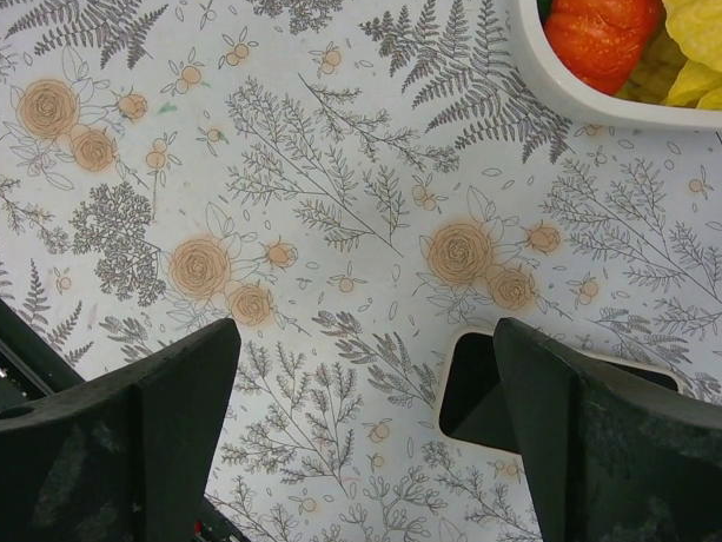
Q: Range to the point at x=320, y=268? A rough figure will do. Reply in plain English.
A: The point at x=320, y=268 appears at a camera distance of 30 cm.
Q: Depth estimate for the point at x=24, y=5, please. A rough figure will do. Reply in plain English.
A: The distance between the lens and the point at x=24, y=5 is 31 cm.
Q: What depth does the camera see the point at x=573, y=376 at? A rough figure will do. Reply in plain English.
A: The point at x=573, y=376 is at a depth of 9 cm.
Q: Given the point at x=622, y=249 and the point at x=528, y=44, return the one closer to the camera. Reply in plain English.
A: Measured from the camera, the closer of the point at x=622, y=249 and the point at x=528, y=44 is the point at x=528, y=44.
Q: What depth does the camera see the point at x=492, y=464 at? A rough figure will do. Reply in plain English.
A: Relative to the camera, the point at x=492, y=464 sits at a depth of 30 cm.
Q: Estimate how far from the lens the point at x=207, y=242 is. A rough figure will do. Reply in plain English.
A: The point at x=207, y=242 sits 31 cm from the camera.
Q: Q: distance between the point at x=528, y=44 and the point at x=622, y=249? A rough figure will do. Reply in plain English.
A: distance from the point at x=528, y=44 to the point at x=622, y=249 is roughly 15 cm
Q: Straight-line distance, the point at x=24, y=5 to the point at x=492, y=464? A rough figure will do. Reply in plain English.
A: The point at x=492, y=464 lies at a distance from the point at x=24, y=5 of about 44 cm.
